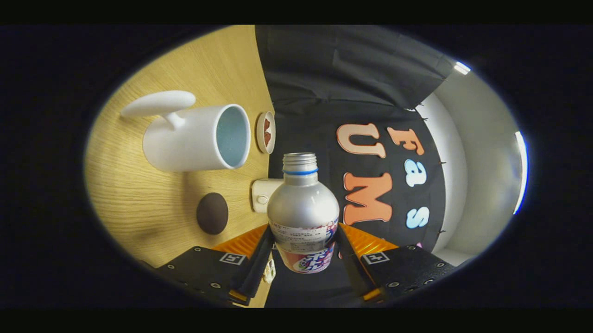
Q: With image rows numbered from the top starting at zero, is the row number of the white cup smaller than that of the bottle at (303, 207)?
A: yes
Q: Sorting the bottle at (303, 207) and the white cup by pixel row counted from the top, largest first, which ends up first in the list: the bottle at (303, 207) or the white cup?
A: the bottle
